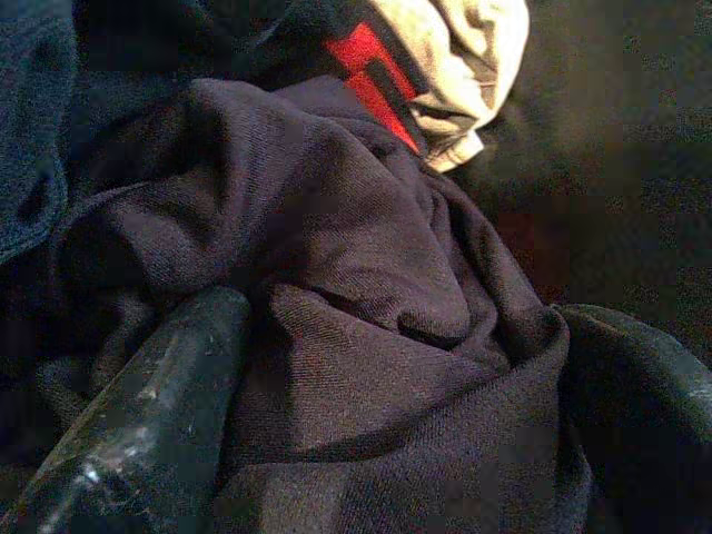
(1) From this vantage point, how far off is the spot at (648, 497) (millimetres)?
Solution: Its depth is about 69 mm.
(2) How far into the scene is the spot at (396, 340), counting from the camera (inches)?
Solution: It's 3.3 in away.
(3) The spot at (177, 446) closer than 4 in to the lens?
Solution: yes
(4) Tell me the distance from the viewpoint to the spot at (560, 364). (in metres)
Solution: Estimated at 0.086 m.
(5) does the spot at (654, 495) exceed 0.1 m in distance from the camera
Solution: no
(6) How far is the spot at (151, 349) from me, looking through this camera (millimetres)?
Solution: Close to 70 mm.
